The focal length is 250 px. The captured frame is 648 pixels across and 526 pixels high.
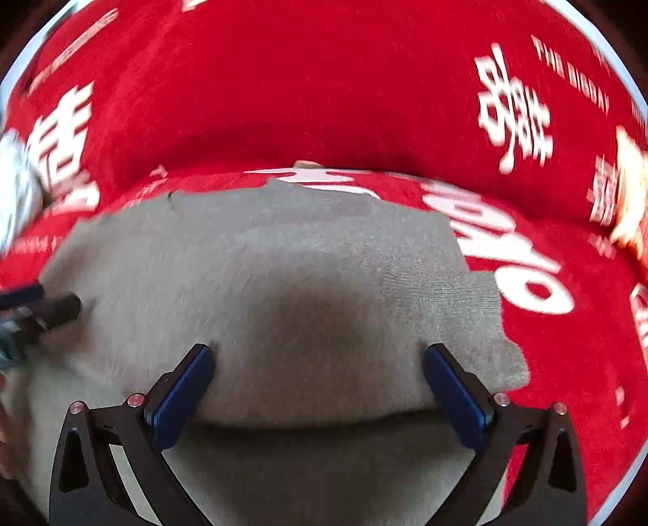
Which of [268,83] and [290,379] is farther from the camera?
[268,83]

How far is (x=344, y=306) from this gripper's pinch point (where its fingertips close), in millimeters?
25

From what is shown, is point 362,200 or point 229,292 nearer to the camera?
point 229,292

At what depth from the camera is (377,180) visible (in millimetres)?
299

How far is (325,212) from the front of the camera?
0.212 m

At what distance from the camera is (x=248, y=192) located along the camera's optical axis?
25.0cm

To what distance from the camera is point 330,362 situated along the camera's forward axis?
0.363 feet

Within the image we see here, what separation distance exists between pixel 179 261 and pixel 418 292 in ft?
0.554

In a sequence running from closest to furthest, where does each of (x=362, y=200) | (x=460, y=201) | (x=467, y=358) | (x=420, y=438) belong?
(x=420, y=438) < (x=467, y=358) < (x=362, y=200) < (x=460, y=201)

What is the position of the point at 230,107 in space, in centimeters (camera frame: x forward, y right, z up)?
(24.7, -11.0, 21.3)

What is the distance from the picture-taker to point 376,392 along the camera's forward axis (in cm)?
9.9

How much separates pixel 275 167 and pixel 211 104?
5.23 inches

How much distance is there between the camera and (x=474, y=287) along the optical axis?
13.9 cm

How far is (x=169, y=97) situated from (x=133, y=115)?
2.94 inches

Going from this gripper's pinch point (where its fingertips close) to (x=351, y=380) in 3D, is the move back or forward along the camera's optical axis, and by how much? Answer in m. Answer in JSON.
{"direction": "back", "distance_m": 0.025}

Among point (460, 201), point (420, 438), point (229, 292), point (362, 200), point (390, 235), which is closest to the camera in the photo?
point (420, 438)

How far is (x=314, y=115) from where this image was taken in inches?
10.16

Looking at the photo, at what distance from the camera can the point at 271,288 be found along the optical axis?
0.145 m

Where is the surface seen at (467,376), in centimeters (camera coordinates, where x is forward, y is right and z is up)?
(7.8, 5.7, -3.9)

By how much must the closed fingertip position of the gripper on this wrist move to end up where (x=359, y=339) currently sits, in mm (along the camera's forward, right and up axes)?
(-10, 20, 5)

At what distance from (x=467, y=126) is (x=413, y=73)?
100mm

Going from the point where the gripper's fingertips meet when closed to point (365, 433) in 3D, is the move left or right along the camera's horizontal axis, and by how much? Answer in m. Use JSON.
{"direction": "right", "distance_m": 0.019}

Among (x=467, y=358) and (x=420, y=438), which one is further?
(x=467, y=358)

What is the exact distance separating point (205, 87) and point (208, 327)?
0.301 m

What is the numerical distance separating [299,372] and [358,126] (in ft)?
0.934

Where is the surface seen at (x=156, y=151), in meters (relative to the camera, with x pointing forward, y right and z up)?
(0.289, -0.248, 0.193)

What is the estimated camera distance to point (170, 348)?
0.380 ft
